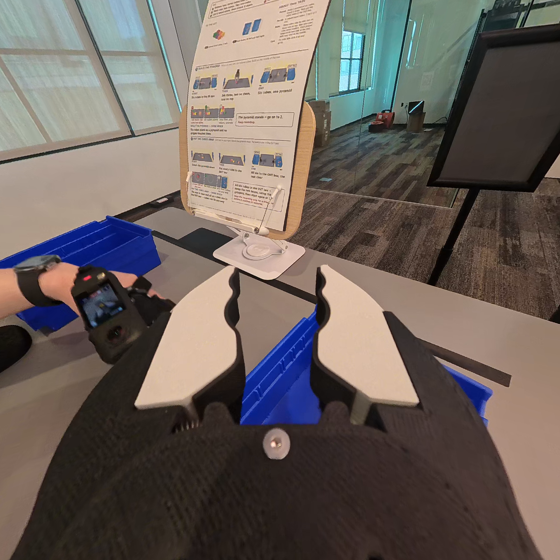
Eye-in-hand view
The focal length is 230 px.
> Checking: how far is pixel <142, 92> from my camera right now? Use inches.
105.2 inches
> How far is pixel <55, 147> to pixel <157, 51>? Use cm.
158.6 centimetres
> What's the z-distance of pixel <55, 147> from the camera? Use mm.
2241 millimetres
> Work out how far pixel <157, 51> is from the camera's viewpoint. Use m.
2.666 metres
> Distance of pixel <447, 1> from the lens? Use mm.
4324 millimetres
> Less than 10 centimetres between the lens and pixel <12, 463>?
no
